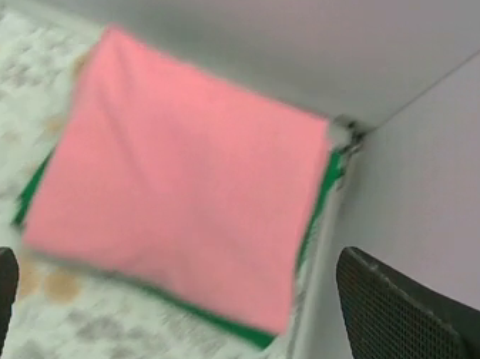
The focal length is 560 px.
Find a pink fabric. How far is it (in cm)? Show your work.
Position in the image: (183, 180)
Opposite edges: (63, 135), (306, 221)
Apparent size = sqrt((306 - 63)^2 + (221 - 135)^2) = 258 px
Real size ≈ 22.0 cm
Depth = focal length * real size / apparent size = 560 * 22.0 / 258 = 47.8 cm
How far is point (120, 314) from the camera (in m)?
0.464
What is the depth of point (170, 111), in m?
0.487
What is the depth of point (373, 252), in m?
0.489
